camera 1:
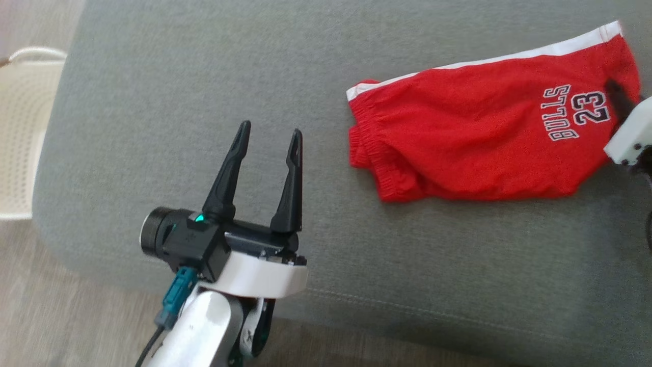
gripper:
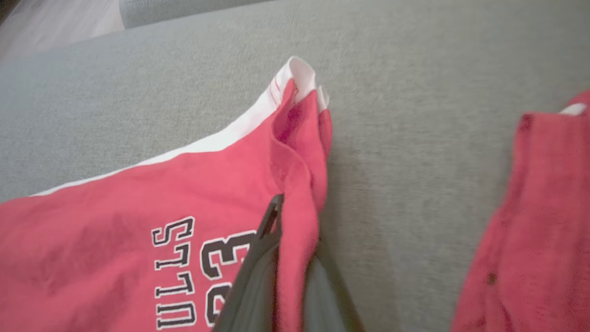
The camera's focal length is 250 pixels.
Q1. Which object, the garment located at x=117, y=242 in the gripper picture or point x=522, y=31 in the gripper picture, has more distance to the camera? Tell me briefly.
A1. Probably point x=522, y=31 in the gripper picture.

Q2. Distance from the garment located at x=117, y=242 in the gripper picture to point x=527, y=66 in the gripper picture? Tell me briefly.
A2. Roughly 27.4 centimeters in a straight line.

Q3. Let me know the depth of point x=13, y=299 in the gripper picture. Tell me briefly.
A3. About 13.6 centimeters from the camera.

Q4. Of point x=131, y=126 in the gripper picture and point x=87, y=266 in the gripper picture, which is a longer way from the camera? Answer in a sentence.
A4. Point x=131, y=126 in the gripper picture is the more distant one.

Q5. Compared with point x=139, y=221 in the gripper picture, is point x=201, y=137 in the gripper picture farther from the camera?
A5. Yes.

